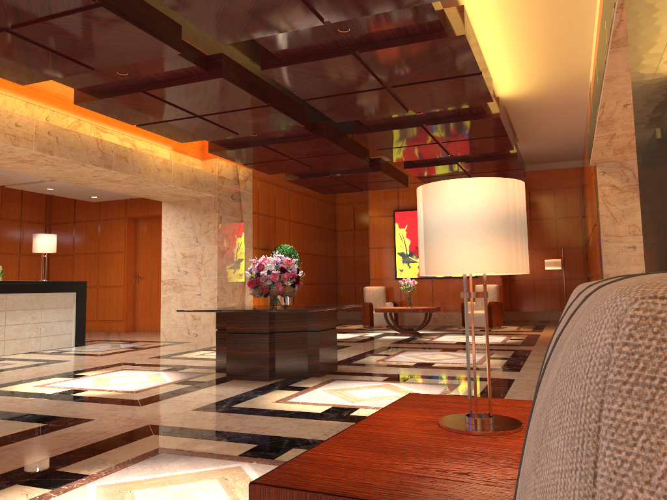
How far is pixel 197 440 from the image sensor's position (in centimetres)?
370

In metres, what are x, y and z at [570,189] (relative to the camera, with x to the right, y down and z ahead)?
(6.23, -0.99, 15.14)

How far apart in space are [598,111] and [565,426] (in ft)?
21.2

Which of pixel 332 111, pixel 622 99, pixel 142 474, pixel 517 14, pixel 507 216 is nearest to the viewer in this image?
pixel 507 216

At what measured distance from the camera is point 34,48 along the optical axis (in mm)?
5511

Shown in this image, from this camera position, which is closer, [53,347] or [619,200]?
[619,200]

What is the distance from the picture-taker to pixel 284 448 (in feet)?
11.4

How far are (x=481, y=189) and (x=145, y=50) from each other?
481 centimetres

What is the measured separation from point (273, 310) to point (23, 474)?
304 cm

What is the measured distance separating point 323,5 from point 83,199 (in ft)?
30.7

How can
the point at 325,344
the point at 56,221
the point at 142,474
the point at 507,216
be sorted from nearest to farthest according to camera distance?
the point at 507,216 → the point at 142,474 → the point at 325,344 → the point at 56,221

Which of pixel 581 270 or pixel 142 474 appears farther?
pixel 581 270

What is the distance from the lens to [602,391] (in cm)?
24

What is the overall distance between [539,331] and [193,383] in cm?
800

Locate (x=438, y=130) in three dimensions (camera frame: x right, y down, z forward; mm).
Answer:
(1581, -1450, 8677)

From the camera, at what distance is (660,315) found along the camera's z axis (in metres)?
0.23

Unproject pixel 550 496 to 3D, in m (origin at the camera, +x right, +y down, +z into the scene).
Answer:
(0.10, 0.13, 0.27)

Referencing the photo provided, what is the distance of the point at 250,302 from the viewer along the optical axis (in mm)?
12002

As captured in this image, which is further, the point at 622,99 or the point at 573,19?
the point at 573,19

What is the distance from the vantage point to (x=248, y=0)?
4673 millimetres

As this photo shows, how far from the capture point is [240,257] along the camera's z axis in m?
11.7

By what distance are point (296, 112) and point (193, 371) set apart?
12.2 ft

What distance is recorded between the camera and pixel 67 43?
5424mm
